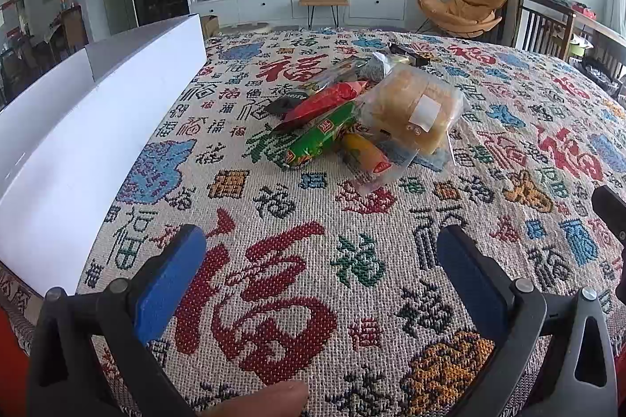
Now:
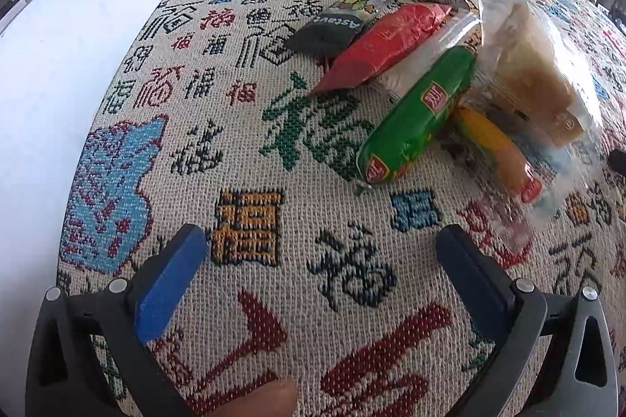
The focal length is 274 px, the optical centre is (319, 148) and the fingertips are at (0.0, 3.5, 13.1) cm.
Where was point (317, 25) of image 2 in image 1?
[283, 98]
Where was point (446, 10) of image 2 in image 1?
[363, 84]
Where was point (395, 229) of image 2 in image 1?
[300, 187]
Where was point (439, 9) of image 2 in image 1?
[357, 84]
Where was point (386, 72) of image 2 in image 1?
[312, 120]
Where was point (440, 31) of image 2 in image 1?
[353, 97]
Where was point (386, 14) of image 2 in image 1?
[321, 90]
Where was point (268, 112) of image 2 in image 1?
[249, 140]
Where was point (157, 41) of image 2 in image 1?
[191, 103]
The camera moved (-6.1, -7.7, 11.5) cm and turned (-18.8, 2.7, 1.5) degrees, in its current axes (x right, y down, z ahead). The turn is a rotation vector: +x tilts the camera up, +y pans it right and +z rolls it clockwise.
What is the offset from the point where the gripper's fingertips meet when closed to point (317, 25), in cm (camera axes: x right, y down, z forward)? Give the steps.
Match in image 1: (283, 98)
Lens distortion: small
Without the rotation = (283, 98) rotated by (18.8, -2.7, -1.5) degrees = (261, -4)
Shift in x = 261 - 317 = -56 px
Pixels from centre = 261 - 319 = -58 px
Depth = (focal length × move right - pixels from centre × move ahead) / shift = (274 × (-6.1) - (-58) × 11.5) / (-56) = (-1671.4 - (-667)) / (-56) = -1004.4 / (-56) = 17.9 cm
Right of the camera ≈ -0.2 cm
Down from the camera ≈ -8.6 cm
Offset = (right, down, depth) - fingertips = (-0.2, -8.6, 17.9) - (0.0, 3.5, 13.1) = (-0.2, -12.1, 4.8) cm
Between the fingers? no
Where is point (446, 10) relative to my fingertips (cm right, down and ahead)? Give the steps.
Match in image 1: (363, 84)
Lens distortion: too large to triangulate
Depth ≈ 17.4 cm
Right of the camera ≈ 9.7 cm
Down from the camera ≈ -10.5 cm
Offset = (right, down, depth) - fingertips = (9.7, -10.5, 17.4) - (0.0, 3.5, 13.1) = (9.7, -14.0, 4.3) cm
Between the fingers? no
